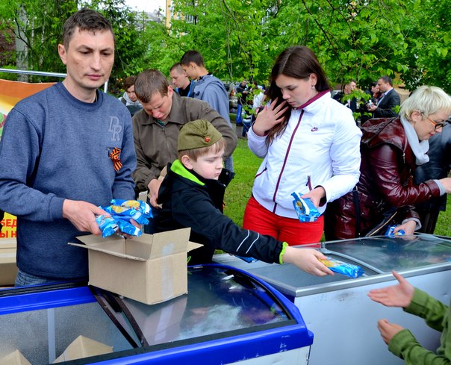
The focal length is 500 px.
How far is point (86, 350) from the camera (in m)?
1.94
